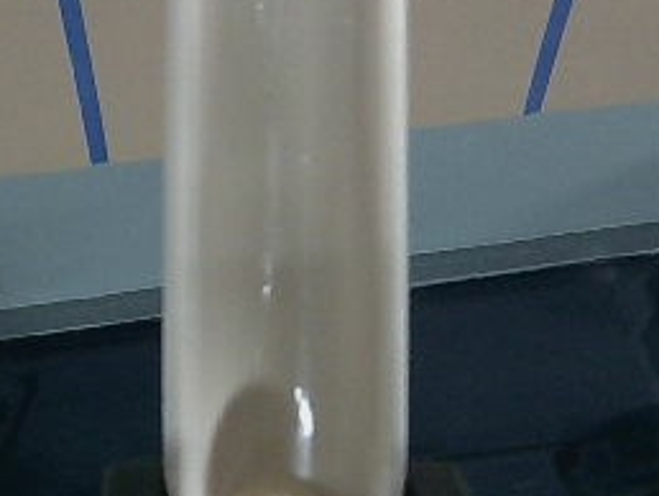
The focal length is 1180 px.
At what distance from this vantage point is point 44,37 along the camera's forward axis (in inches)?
20.71

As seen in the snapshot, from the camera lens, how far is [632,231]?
2.003 meters

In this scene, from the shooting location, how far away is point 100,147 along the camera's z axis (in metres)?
0.592

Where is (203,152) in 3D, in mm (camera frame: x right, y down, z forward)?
(-16, -12, 151)

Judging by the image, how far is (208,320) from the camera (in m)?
0.149

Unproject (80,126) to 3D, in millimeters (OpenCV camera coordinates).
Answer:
(-123, -60, 577)

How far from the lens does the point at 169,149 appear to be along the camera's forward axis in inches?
6.08

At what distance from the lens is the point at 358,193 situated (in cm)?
15.1

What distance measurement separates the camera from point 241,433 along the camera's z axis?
0.488 ft

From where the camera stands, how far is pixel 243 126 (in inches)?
5.95

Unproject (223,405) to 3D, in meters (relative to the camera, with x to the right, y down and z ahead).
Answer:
(-0.013, 0.020, 0.149)

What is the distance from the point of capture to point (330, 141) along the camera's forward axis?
151mm

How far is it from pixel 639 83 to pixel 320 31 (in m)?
0.515

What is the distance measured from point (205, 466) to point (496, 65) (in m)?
0.488

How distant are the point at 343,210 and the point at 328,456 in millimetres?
31

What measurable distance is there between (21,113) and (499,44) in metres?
0.237
